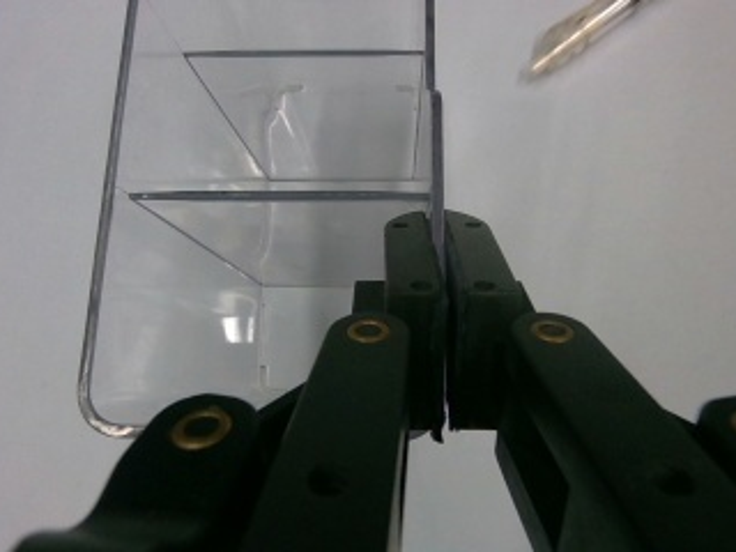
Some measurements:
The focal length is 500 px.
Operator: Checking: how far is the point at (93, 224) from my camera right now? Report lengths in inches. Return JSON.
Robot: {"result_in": 9.5}
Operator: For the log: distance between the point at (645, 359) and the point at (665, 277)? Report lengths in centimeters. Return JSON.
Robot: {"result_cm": 3.5}
